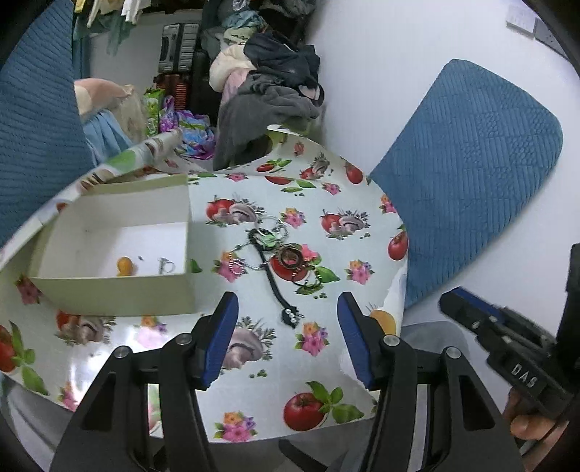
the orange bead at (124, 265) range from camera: 27.6 cm
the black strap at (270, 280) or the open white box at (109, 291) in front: the open white box
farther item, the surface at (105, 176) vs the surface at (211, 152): the surface at (211, 152)
